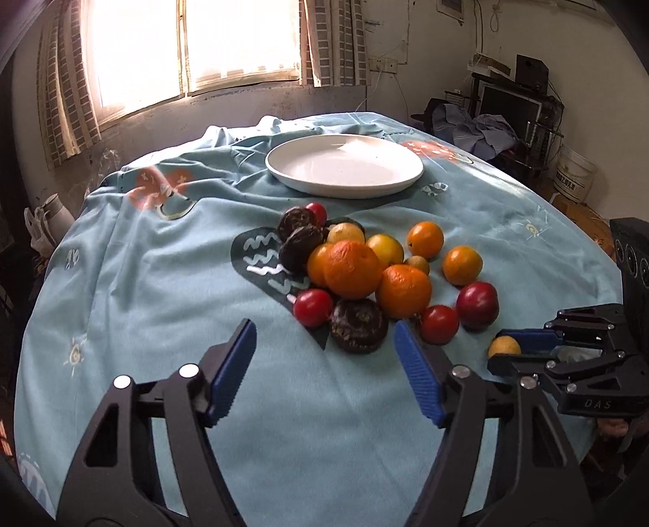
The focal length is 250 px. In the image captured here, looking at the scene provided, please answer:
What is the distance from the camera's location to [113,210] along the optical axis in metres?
0.29

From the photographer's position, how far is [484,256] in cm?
23.1

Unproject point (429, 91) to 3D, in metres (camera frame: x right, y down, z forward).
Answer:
(0.652, -1.031, 1.192)

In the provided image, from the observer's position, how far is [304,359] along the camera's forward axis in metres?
0.17

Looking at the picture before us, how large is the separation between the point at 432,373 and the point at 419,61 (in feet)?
5.42

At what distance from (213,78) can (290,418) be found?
124.2cm

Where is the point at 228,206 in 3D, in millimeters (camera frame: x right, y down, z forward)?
(-123, -65, 300)

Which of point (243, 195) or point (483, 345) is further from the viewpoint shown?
point (243, 195)

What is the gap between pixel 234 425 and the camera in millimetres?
128

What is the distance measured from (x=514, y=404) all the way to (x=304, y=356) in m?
0.14

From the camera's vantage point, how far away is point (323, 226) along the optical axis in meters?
0.28

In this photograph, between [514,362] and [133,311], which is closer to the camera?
[514,362]

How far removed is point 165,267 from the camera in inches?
9.18

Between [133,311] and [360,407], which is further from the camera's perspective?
[133,311]

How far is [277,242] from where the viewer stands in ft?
0.89

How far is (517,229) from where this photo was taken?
27.2 centimetres

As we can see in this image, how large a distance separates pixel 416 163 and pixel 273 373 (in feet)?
1.22
